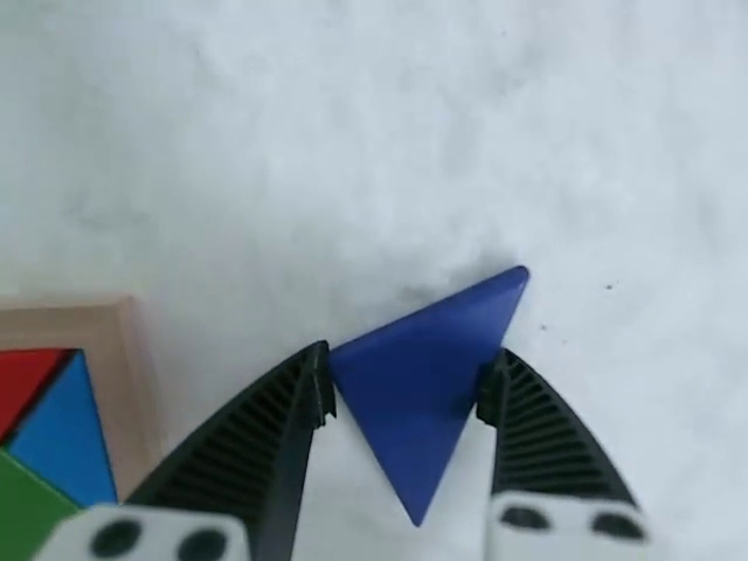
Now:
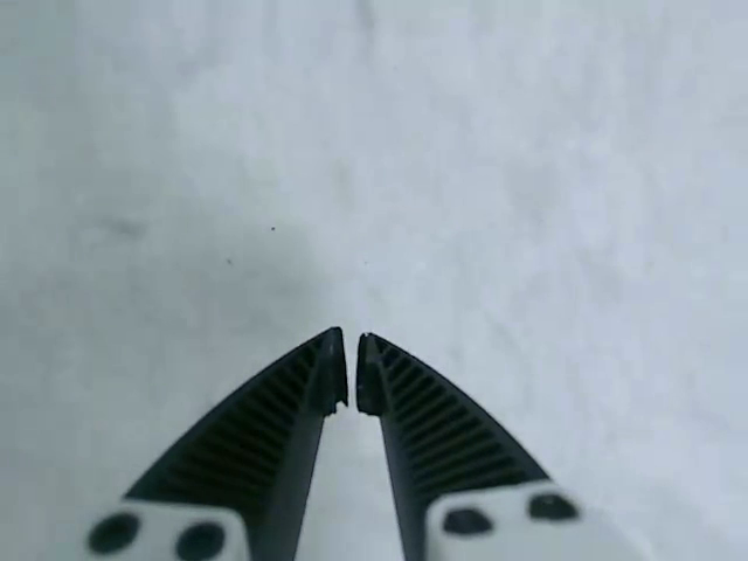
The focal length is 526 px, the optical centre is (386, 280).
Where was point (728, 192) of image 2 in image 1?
out of view
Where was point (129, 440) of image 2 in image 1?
[380, 531]
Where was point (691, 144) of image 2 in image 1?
out of view
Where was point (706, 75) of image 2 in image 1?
out of view
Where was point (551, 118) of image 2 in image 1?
out of view
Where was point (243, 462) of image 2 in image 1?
on the gripper
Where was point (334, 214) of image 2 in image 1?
[678, 256]
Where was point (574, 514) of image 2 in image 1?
on the gripper
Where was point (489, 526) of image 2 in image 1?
on the gripper
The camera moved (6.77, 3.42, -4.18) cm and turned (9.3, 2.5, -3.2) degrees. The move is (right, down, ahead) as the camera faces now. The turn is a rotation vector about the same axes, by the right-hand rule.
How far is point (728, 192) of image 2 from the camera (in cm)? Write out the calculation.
Match in image 1: out of view, so can't triangulate
Depth ≈ 14.2 cm
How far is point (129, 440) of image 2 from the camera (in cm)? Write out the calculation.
Match in image 1: (380, 531)
Lens distortion: small
With the camera's turn undone = (380, 531) rotated by (-9.3, -2.5, 3.2) degrees = (337, 645)
Shift in x = 337 − 129 = 208 px
Pixels from centre = 337 − 386 = -49 px
Depth = (focal length × move right − pixels from centre × move ahead) ÷ shift = (526 × 6.77 − (-49) × (-4.18)) ÷ 208 = (3561.02 − 204.82) ÷ 208 = 3356.2 ÷ 208 = 16.1 cm
